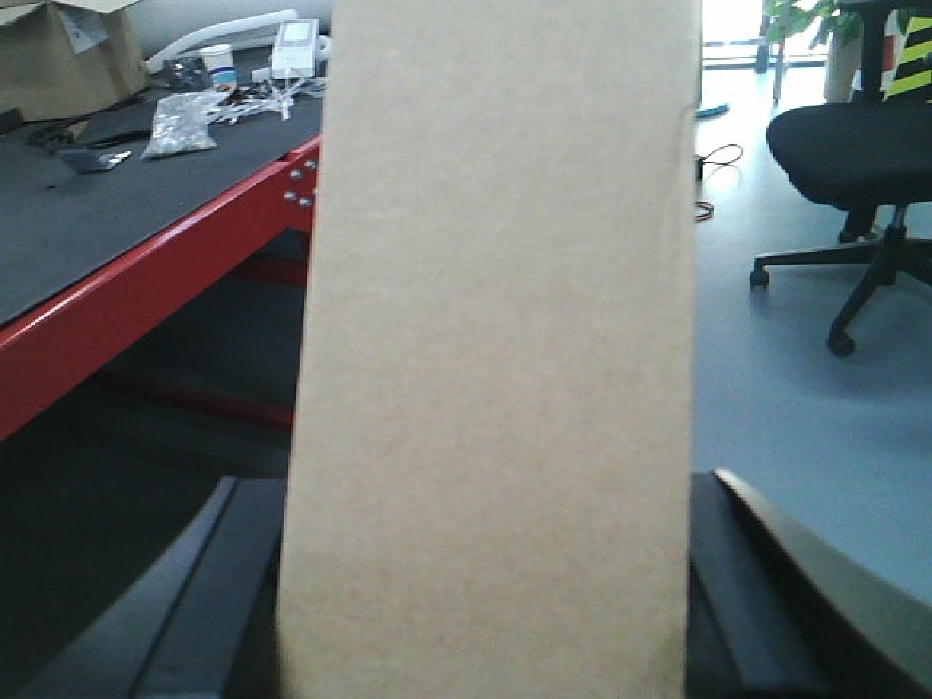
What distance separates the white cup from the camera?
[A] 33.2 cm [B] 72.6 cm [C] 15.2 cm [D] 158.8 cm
D
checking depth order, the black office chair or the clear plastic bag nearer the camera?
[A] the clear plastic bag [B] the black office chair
A
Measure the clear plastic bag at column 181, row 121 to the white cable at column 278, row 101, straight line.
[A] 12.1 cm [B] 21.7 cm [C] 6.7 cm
B
